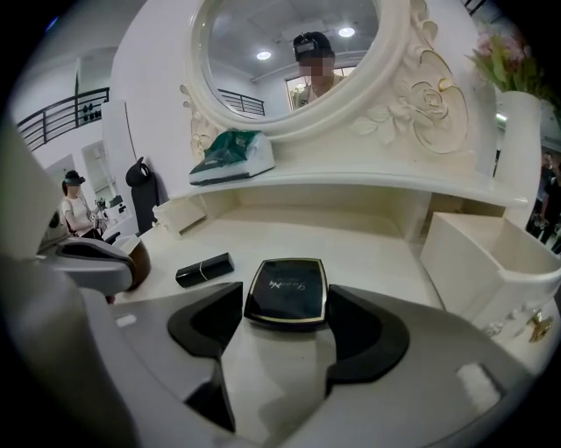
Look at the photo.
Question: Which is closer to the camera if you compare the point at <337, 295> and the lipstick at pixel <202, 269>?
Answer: The point at <337, 295>.

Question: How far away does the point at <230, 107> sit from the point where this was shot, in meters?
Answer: About 0.265 m.

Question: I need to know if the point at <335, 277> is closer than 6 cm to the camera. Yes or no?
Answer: No.

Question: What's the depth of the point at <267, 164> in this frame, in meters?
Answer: About 0.215 m.

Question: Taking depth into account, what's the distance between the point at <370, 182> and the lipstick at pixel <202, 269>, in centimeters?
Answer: About 20.5 cm.

